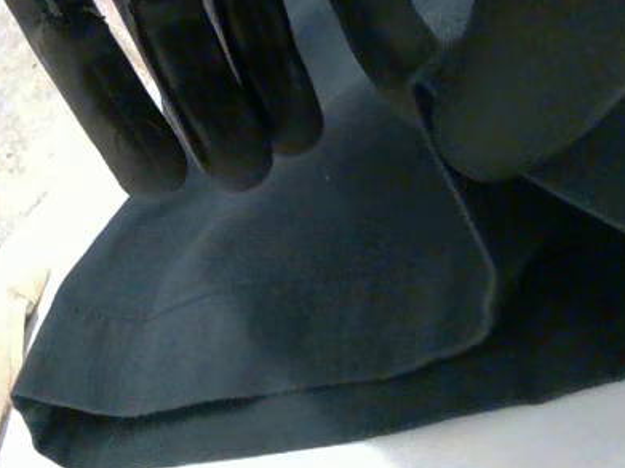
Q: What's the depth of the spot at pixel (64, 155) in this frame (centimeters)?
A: 60.2cm
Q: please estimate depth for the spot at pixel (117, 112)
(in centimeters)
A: 11.8cm
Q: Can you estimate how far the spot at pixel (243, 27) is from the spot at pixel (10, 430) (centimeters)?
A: 24.6cm
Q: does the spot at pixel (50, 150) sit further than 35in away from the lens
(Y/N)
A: N
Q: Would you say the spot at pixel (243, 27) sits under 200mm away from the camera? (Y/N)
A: Y
